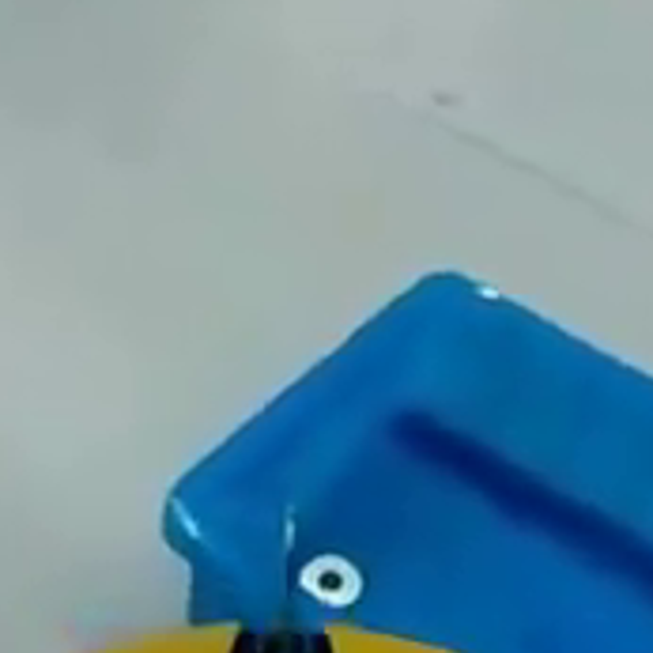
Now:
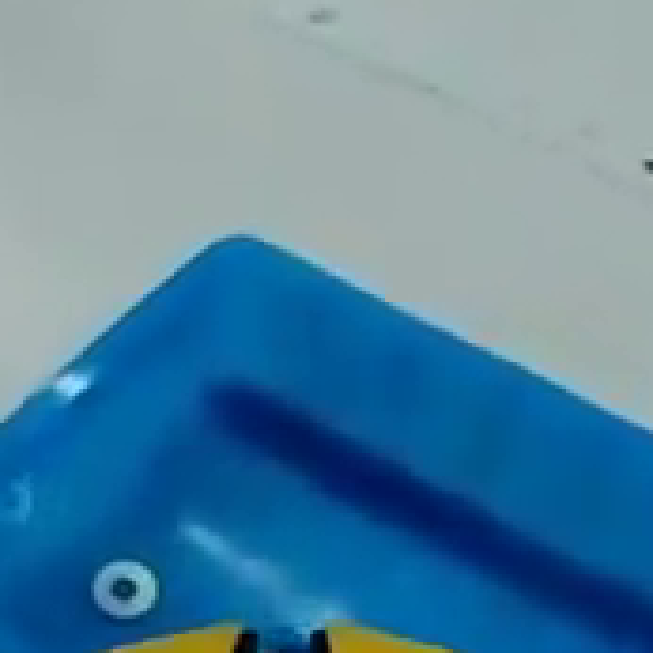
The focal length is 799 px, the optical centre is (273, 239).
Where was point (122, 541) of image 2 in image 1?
[319, 544]
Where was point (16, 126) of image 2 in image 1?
[170, 166]
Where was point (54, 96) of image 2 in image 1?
[203, 143]
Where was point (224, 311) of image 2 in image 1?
[422, 344]
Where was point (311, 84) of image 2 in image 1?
[440, 160]
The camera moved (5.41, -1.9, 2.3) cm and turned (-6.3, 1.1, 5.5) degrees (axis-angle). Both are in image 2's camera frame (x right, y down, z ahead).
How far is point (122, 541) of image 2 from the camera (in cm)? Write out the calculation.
Match in image 1: (319, 544)
Lens distortion: too large to triangulate
Depth by eye ≈ 19.3 cm
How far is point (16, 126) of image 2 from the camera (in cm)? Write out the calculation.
Match in image 1: (170, 166)
Lens distortion: too large to triangulate
Depth by eye ≈ 34.2 cm
